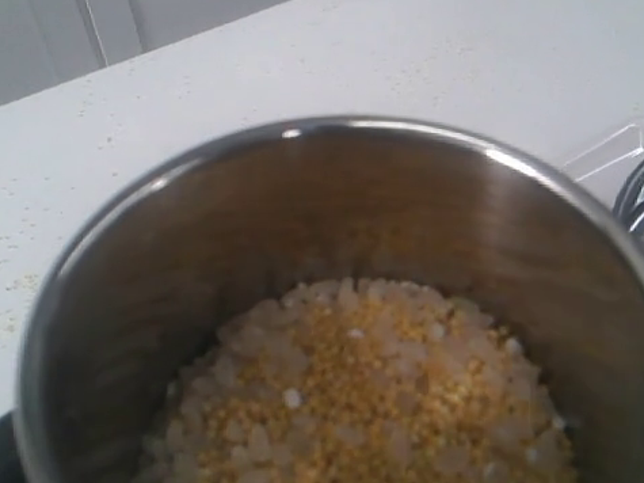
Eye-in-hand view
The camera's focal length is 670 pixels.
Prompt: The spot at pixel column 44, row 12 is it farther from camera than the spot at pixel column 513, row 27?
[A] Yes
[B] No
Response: A

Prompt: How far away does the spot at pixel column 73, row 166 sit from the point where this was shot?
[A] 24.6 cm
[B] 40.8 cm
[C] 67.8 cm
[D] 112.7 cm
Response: B

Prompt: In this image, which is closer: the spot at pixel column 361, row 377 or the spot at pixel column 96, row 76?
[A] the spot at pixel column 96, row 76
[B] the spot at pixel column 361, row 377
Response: B

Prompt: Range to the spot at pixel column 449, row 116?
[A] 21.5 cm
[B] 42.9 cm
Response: B

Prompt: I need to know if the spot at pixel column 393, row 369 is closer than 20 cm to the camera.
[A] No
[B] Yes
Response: B

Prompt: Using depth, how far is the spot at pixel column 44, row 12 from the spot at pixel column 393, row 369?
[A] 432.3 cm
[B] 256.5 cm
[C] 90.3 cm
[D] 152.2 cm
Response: C

